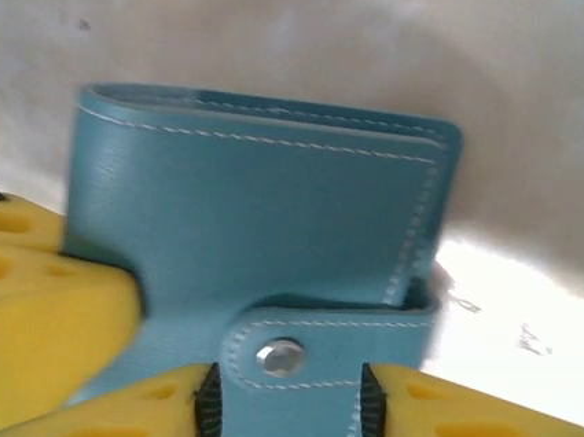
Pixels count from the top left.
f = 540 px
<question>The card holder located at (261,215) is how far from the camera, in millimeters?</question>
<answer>109mm</answer>
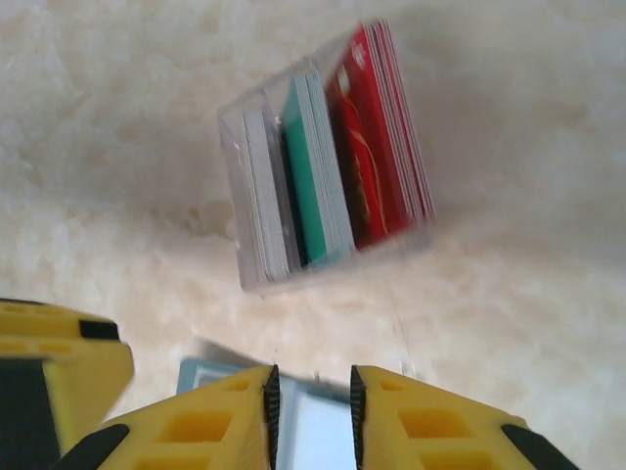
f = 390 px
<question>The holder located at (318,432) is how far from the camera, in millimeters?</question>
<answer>219mm</answer>
